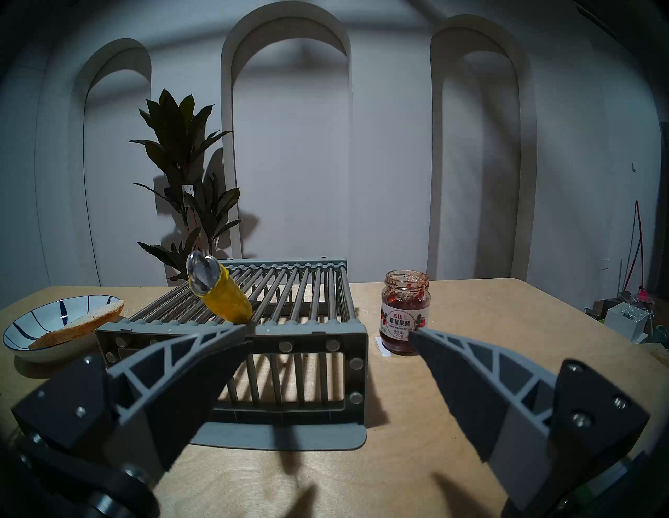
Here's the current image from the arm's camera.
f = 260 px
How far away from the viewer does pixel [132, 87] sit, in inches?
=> 59.2 in.
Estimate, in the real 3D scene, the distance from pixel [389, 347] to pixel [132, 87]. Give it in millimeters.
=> 2365 mm.
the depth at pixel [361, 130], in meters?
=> 1.473 m.
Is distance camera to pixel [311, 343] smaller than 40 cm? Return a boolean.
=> True
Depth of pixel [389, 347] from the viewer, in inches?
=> 11.7 in.
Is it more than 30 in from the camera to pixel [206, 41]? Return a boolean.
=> True
